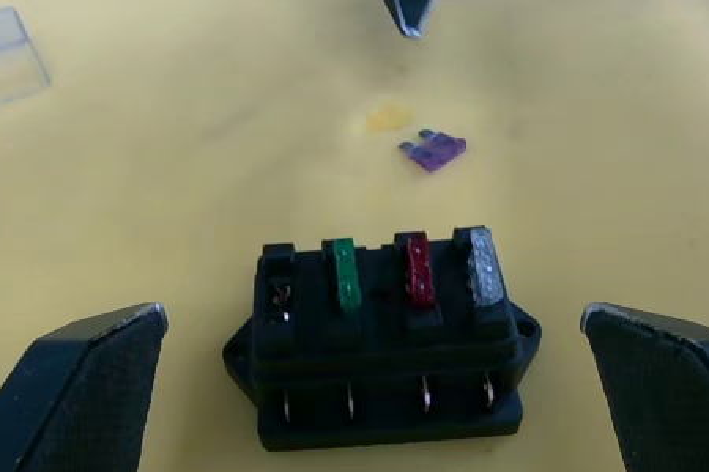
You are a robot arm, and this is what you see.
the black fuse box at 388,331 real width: 4.6 cm.
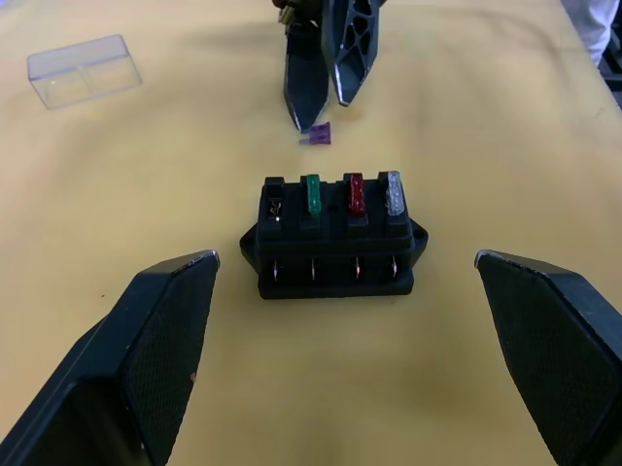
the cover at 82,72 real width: 3.8 cm.
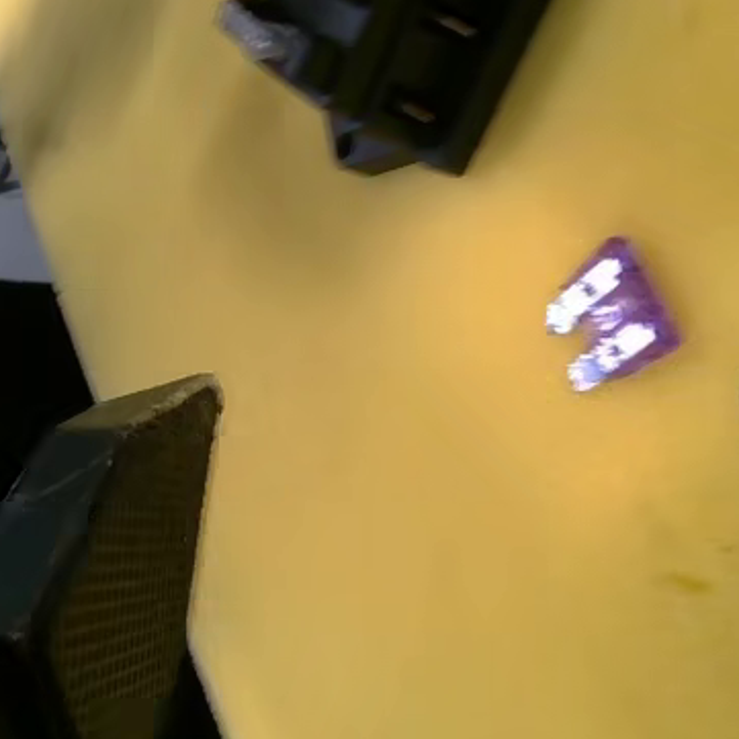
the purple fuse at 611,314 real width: 1.6 cm.
